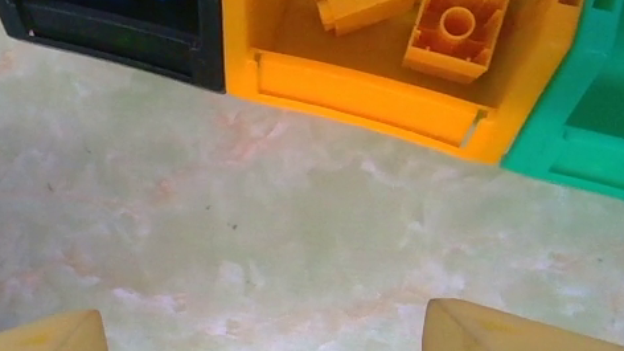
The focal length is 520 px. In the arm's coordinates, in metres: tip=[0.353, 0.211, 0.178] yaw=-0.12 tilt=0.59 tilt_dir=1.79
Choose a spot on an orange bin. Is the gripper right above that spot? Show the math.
Orange bin: pixel (356, 92)
Spot straight below the gripper: (336, 239)
Offset right in the image: about 0.014 m
Offset up in the image: about 0.064 m
Image right, in the arm's axes = (cos(yaw), sin(yaw)) = (cos(-0.12), sin(-0.12)) = (0.993, -0.120)
Image up, in the arm's axes = (-sin(yaw), cos(yaw)) = (0.120, 0.993)
Move = offset right * image right + offset up * image up = 0.014 * (0.993, -0.120) + 0.064 * (0.120, 0.993) = (0.022, 0.062) m
Goal = tip + move = (0.353, 0.211) + (0.022, 0.062) = (0.375, 0.273) m
Distance to move = sqrt(0.022^2 + 0.062^2) = 0.066 m
Lined up (within 0.02 m)? 0.066 >= 0.02, so no
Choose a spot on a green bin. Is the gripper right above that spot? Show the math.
Green bin: pixel (607, 166)
Spot straight below the gripper: (336, 239)
Offset right in the image: about 0.106 m
Offset up in the image: about 0.030 m
Image right, in the arm's axes = (cos(yaw), sin(yaw)) = (cos(-0.12), sin(-0.12)) = (0.993, -0.120)
Image up, in the arm's axes = (-sin(yaw), cos(yaw)) = (0.120, 0.993)
Move = offset right * image right + offset up * image up = 0.106 * (0.993, -0.120) + 0.030 * (0.120, 0.993) = (0.109, 0.017) m
Goal = tip + move = (0.353, 0.211) + (0.109, 0.017) = (0.462, 0.228) m
Distance to move = sqrt(0.109^2 + 0.017^2) = 0.110 m
Lined up (within 0.02 m)? 0.110 >= 0.02, so no
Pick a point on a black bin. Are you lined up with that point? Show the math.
Black bin: pixel (110, 33)
Spot straight below the gripper: (336, 239)
Offset right in the image: about -0.097 m
Offset up in the image: about 0.099 m
Image right, in the arm's axes = (cos(yaw), sin(yaw)) = (cos(-0.12), sin(-0.12)) = (0.993, -0.120)
Image up, in the arm's axes = (-sin(yaw), cos(yaw)) = (0.120, 0.993)
Move = offset right * image right + offset up * image up = -0.097 * (0.993, -0.120) + 0.099 * (0.120, 0.993) = (-0.084, 0.110) m
Goal = tip + move = (0.353, 0.211) + (-0.084, 0.110) = (0.269, 0.321) m
Distance to move = sqrt((-0.084)^2 + 0.110^2) = 0.138 m
Lined up (within 0.02 m)? 0.138 >= 0.02, so no
